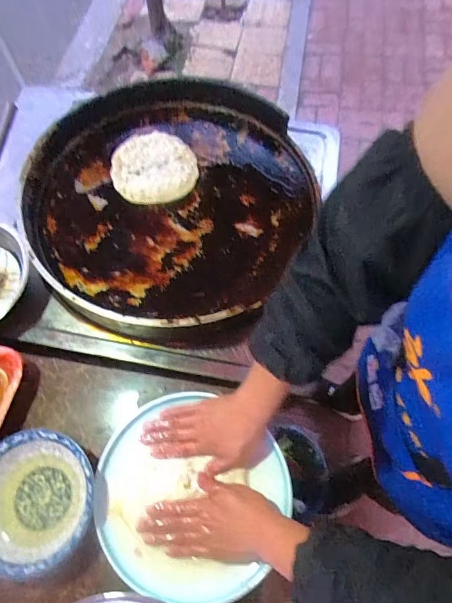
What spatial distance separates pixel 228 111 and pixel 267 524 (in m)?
0.82

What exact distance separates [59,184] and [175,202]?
0.22 m

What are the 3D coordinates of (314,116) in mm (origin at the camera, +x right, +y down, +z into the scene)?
(454, -954, 2103)

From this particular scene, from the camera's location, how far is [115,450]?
525 mm

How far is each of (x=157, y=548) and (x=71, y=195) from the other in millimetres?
626

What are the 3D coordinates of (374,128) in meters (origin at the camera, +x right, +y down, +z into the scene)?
(0.746, -0.873, 2.069)

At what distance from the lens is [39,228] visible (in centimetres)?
69.4

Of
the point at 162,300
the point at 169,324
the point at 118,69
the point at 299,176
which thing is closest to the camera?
the point at 169,324

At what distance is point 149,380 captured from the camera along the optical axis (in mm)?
591

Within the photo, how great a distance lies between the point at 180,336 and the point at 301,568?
392 mm

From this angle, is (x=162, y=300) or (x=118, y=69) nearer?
(x=162, y=300)

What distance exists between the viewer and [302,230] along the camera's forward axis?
724mm

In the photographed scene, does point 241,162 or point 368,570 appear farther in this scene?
point 241,162

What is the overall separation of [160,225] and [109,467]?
1.415ft

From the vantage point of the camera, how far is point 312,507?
962mm

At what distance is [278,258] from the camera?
700 millimetres

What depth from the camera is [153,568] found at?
0.46m

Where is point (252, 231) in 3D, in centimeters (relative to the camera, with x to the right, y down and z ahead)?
(4.8, -12.9, 73.0)

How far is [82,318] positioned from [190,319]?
220mm

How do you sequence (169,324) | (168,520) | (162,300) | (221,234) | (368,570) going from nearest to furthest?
(368,570) < (168,520) < (169,324) < (162,300) < (221,234)

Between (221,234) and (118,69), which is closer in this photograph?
(221,234)

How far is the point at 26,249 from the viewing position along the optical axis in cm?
62.7

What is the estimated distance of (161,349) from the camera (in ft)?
2.14
